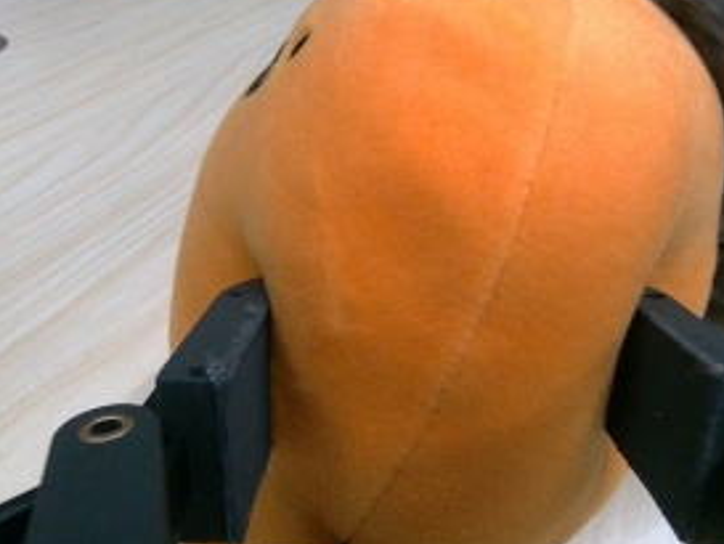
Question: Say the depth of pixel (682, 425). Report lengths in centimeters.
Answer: about 6.9 centimeters

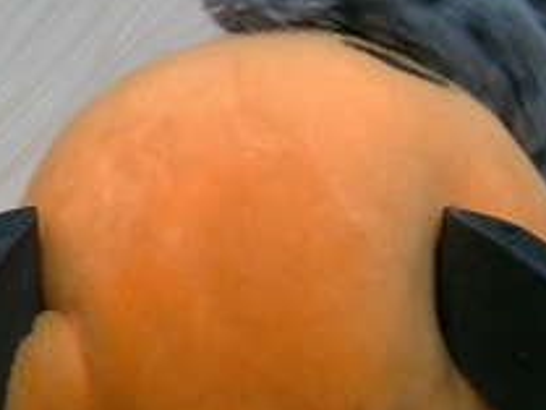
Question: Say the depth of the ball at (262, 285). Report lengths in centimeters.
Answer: about 8.5 centimeters

